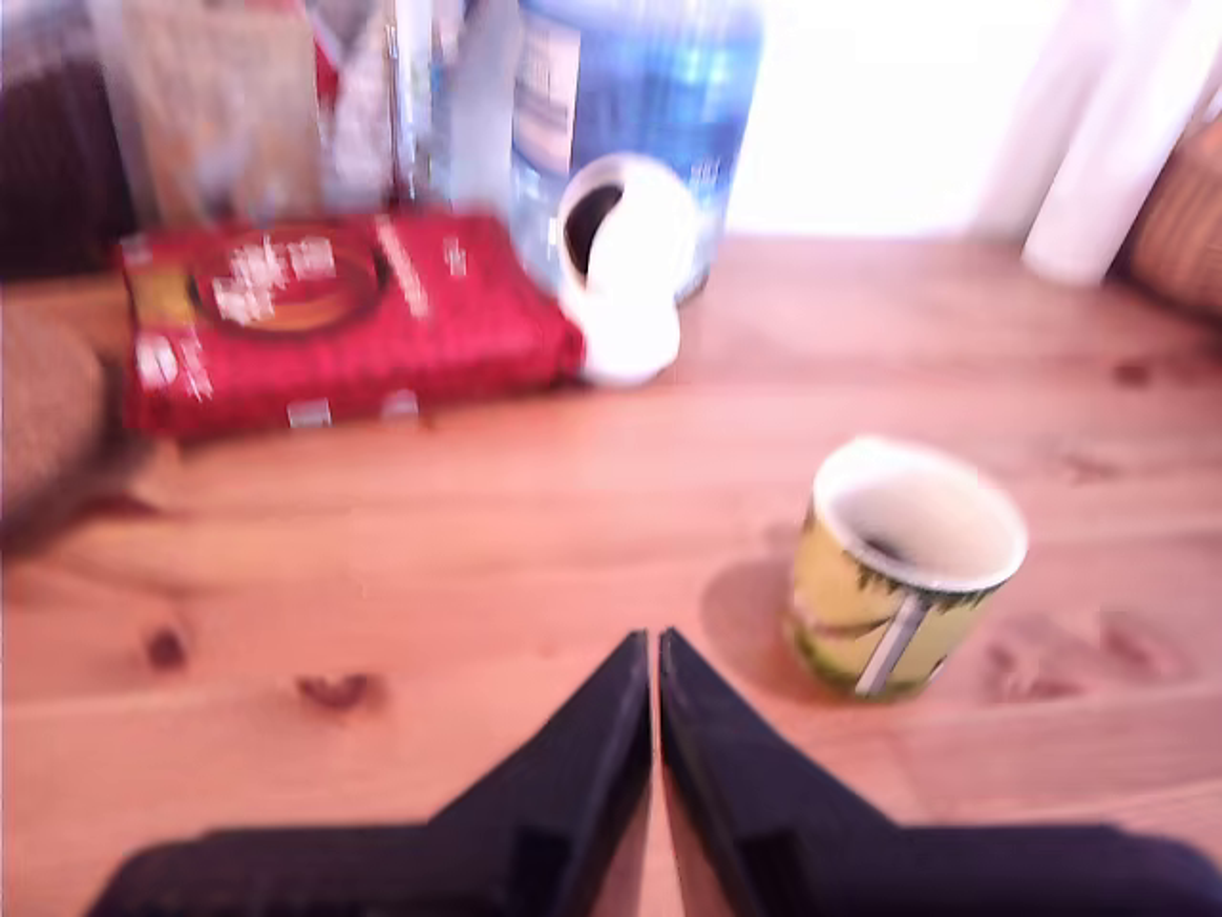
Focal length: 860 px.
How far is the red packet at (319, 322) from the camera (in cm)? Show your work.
Actual span ≈ 21.5 cm
Edges: (135, 339), (553, 301)
Apparent span = √((553 − 135)² + (339 − 301)²) = 420 px
Distance from the camera = focal length × actual span / apparent span = 860 × 21.5 / 420 = 44.0 cm
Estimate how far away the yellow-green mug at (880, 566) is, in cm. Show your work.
Actual span ≈ 10.8 cm
Edges: (806, 664), (961, 463)
Apparent span = √((961 − 806)² + (664 − 463)²) = 254 px
Distance from the camera = focal length × actual span / apparent span = 860 × 10.8 / 254 = 36.6 cm
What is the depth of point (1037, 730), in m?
0.37
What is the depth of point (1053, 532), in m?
0.47
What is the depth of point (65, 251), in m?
0.54
